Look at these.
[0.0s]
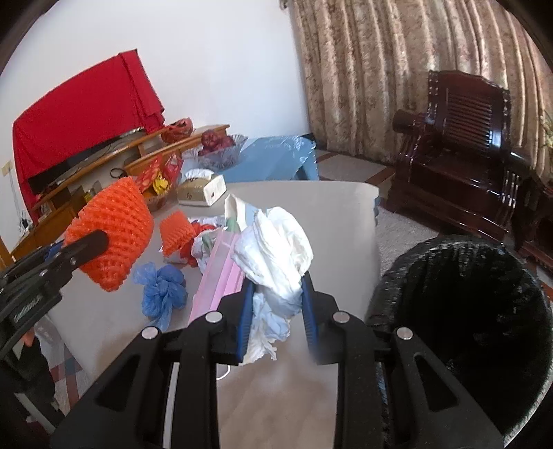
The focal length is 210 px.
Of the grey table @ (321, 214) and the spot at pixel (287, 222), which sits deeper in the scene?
the grey table @ (321, 214)
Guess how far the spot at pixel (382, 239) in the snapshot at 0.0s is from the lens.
40.0 in
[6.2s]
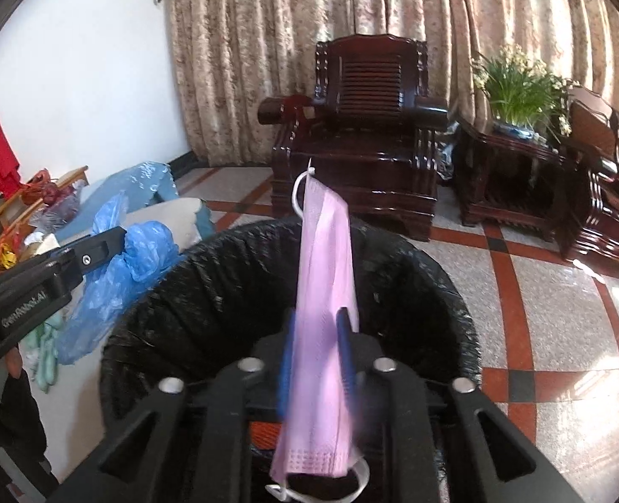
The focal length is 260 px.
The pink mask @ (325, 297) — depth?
5.0 in
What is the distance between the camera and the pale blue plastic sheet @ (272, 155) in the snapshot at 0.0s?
31.1 in
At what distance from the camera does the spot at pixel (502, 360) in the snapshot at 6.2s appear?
22.6 in
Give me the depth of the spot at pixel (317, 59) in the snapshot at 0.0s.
70.0 in
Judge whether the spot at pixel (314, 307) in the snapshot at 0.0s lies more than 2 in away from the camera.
yes
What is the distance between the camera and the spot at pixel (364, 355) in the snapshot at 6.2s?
3.4 in
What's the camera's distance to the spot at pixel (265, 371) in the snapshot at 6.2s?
3.0 in
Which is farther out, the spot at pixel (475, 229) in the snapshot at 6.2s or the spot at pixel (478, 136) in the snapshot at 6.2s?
the spot at pixel (475, 229) in the snapshot at 6.2s
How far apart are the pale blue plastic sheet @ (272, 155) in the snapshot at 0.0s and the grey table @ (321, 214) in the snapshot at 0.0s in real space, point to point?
18.4 in
